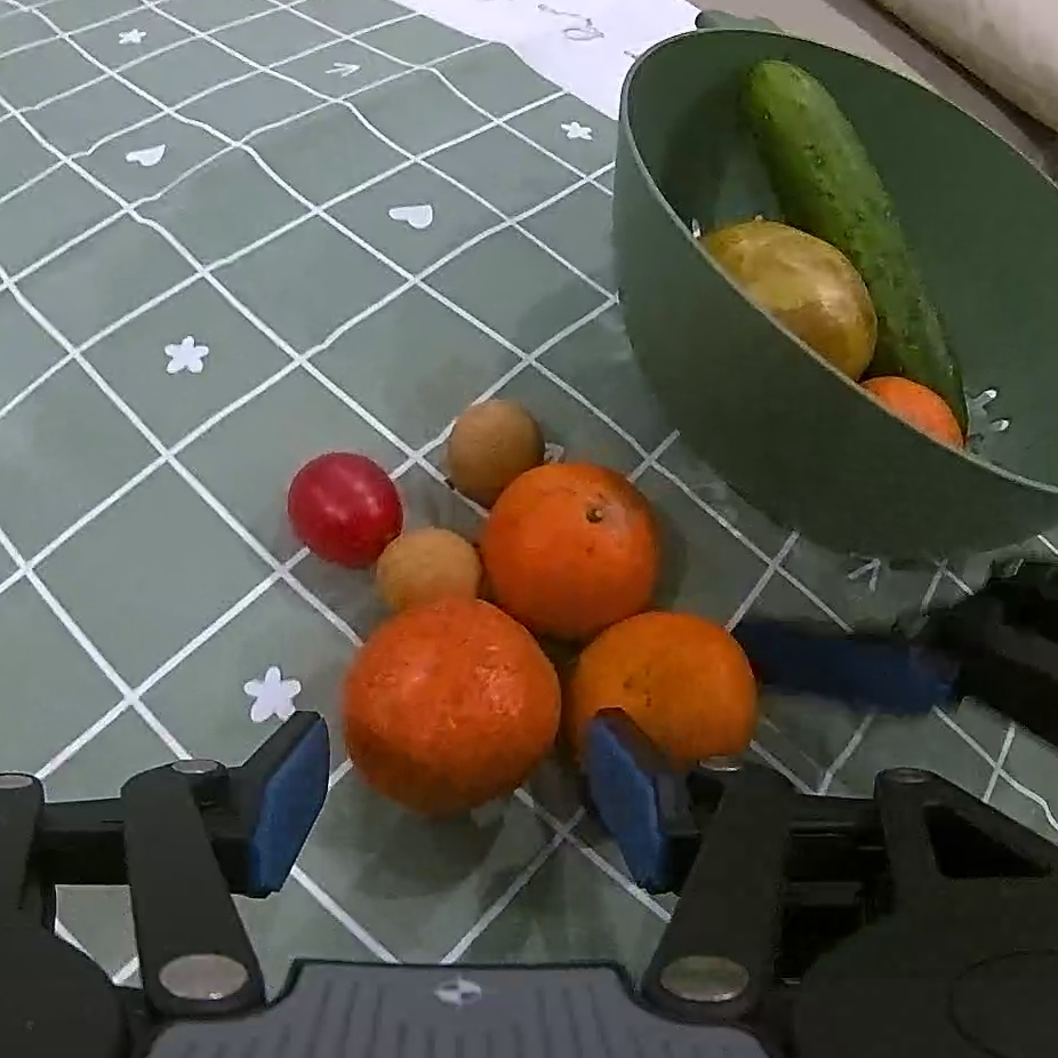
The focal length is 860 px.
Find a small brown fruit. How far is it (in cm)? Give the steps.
Position in the image: (494, 441)
Edges: (450, 480), (529, 415)
Size in the image = sqrt((529 - 450)^2 + (480 - 415)^2) = 102 px
Actual size ≈ 2.6 cm
Depth = focal length * actual size / size in the image = 860 * 2.6 / 102 = 21.9 cm
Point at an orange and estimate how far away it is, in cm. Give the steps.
Position in the image: (569, 544)
Edges: (490, 590), (648, 507)
Size in the image = sqrt((648 - 490)^2 + (590 - 507)^2) = 178 px
Actual size ≈ 4.1 cm
Depth = focal length * actual size / size in the image = 860 * 4.1 / 178 = 19.8 cm
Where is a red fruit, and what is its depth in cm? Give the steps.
Position in the image: (341, 498)
Edges: (303, 466), (384, 548)
Size in the image = sqrt((384 - 303)^2 + (548 - 466)^2) = 115 px
Actual size ≈ 2.8 cm
Depth = focal length * actual size / size in the image = 860 * 2.8 / 115 = 20.9 cm
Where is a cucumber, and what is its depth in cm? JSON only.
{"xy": [824, 178], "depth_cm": 23.7}
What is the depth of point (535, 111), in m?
0.33
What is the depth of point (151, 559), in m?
0.21
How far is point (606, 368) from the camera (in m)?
0.26
